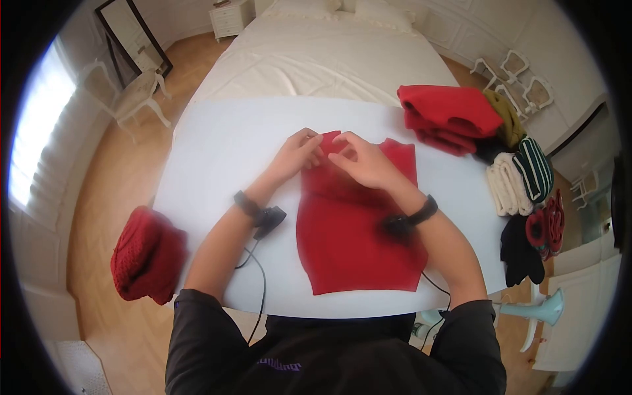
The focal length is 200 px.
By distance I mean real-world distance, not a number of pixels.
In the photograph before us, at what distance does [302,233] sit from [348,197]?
0.12 m

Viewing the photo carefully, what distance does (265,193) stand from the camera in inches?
14.08

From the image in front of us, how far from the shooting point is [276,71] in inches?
39.86

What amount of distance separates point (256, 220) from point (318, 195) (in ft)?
0.46

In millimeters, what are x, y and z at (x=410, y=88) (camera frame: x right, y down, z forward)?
(258, -317, 454)

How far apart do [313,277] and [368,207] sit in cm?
18.1

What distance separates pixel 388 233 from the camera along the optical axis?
1.201 ft

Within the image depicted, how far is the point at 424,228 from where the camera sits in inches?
12.61

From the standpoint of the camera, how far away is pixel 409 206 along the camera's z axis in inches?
13.04

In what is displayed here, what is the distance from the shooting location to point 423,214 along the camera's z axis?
316 millimetres

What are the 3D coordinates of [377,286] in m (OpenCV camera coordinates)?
(0.123, 0.172, 0.377)

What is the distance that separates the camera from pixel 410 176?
44.7 cm

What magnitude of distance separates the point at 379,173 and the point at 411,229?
0.12 m

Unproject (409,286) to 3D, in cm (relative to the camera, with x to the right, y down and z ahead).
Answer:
(19.4, 18.0, 37.3)

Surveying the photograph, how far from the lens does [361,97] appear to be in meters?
1.00

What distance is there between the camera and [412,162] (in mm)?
450
